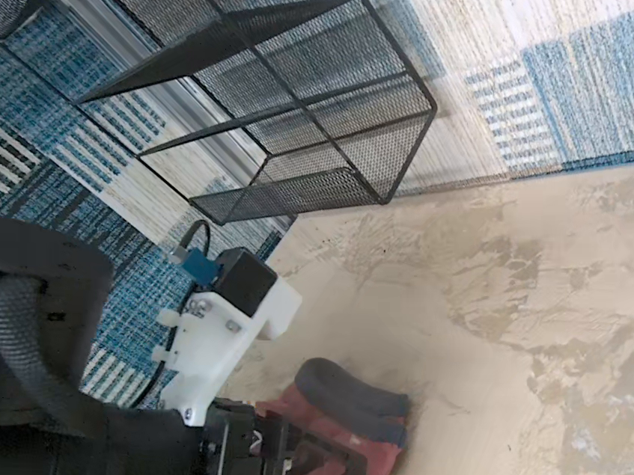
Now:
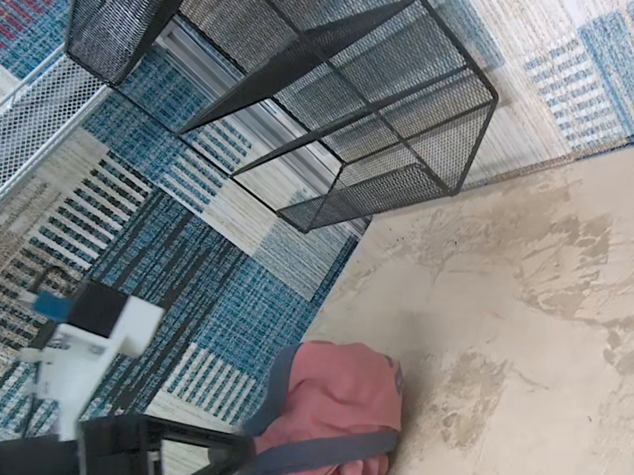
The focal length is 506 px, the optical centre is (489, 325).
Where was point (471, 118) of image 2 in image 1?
[409, 125]
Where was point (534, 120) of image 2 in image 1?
[472, 135]
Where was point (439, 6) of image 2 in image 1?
[380, 6]
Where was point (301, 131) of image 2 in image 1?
[224, 116]
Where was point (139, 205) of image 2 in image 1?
[23, 176]
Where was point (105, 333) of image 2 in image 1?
moved
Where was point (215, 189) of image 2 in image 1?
[119, 168]
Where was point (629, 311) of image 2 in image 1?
[555, 339]
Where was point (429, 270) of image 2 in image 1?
[354, 277]
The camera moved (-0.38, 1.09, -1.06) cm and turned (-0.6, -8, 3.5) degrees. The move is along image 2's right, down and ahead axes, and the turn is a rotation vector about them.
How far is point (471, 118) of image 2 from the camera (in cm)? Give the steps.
In image 1: (409, 125)
Lens distortion: small, but non-square pixels can throw off triangulation
Depth ~ 53.5 cm
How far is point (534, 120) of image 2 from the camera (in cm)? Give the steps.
In image 1: (472, 135)
Lens distortion: small, but non-square pixels can throw off triangulation
Depth ~ 54.3 cm
